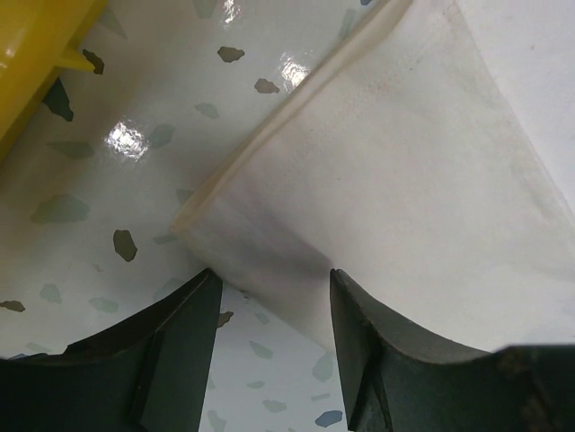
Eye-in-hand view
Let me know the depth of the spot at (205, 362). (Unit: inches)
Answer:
Maybe 4.8 in.
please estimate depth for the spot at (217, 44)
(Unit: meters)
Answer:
It's 0.120 m away.
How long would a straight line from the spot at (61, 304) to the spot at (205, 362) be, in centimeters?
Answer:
It's about 7.0 cm.
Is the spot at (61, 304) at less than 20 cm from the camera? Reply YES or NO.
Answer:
YES
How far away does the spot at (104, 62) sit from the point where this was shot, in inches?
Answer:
It's 4.5 in away.
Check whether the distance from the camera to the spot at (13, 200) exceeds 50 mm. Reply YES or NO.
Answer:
YES
